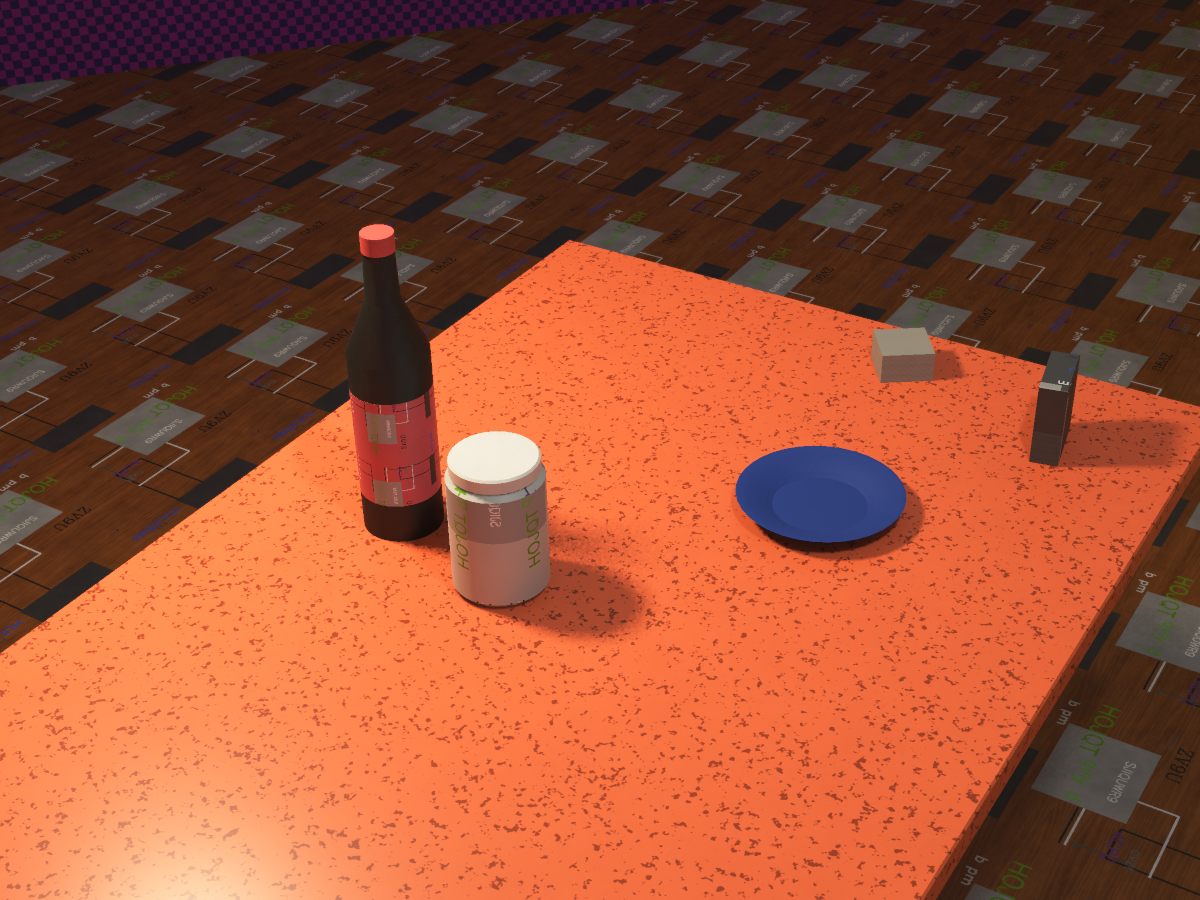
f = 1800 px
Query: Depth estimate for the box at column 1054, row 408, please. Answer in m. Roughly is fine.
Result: Looks like 1.7 meters.
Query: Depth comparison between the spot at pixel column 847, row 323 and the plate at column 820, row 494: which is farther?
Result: The spot at pixel column 847, row 323 is farther.
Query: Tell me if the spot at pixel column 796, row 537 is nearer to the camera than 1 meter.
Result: no
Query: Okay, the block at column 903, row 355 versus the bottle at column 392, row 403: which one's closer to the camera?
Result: Pretty sure it's the bottle.
